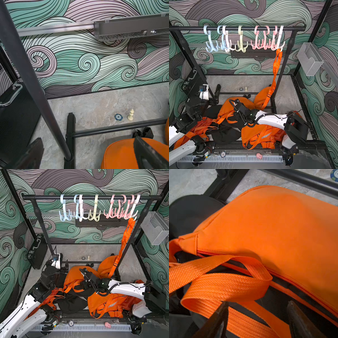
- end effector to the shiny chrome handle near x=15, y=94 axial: 23.2cm
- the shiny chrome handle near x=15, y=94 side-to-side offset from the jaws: Left 26.4cm
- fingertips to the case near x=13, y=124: 36.0cm
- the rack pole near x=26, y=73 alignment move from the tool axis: Left 9.2cm, then up 4.0cm
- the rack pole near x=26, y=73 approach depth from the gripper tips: 7.3cm
